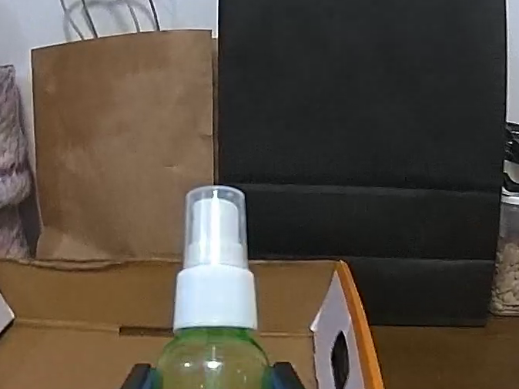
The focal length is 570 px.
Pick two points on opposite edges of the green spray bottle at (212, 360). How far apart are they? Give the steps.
True size ≈ 2.6 cm
Edge pixels: (159, 360), (266, 360)
Size in pixels = 266 - 159 = 107 px
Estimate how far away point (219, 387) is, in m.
0.128
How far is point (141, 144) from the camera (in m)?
0.558
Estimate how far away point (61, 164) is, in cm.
59.9
